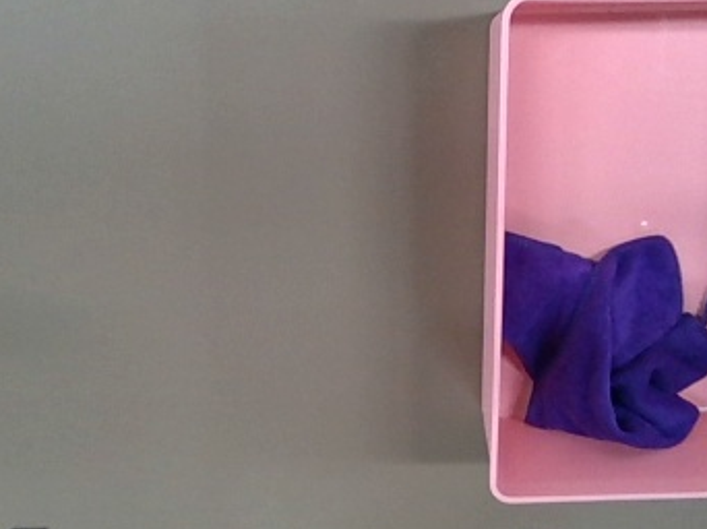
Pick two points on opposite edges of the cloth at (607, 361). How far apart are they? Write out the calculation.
Real size ≈ 13.7 cm
Edges: (603, 440), (615, 246)
Size in the image = √((615 − 603)² + (440 − 246)²) = 194 px
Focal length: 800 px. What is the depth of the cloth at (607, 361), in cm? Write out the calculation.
Distance from the camera = focal length × real size / size in the image = 800 × 13.7 / 194 = 56.5 cm
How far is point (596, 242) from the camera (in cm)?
58.0
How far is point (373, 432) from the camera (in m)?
0.627
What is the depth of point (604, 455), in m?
0.571
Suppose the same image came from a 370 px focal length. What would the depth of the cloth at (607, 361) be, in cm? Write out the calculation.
Distance from the camera = focal length × real size / size in the image = 370 × 13.7 / 194 = 26.1 cm
